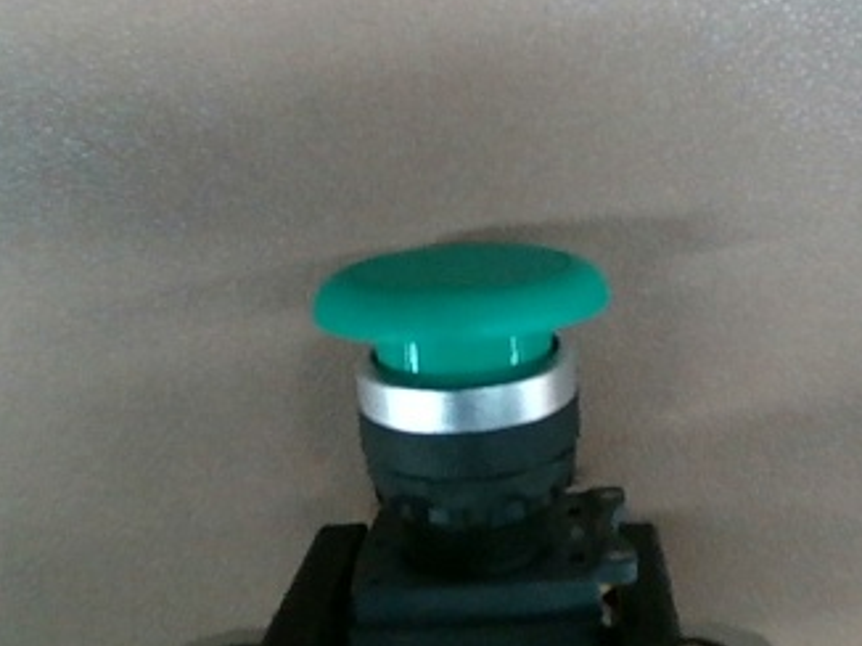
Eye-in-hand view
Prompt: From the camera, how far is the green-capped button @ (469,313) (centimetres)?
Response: 12.5

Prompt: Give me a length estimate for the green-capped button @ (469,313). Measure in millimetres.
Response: 35

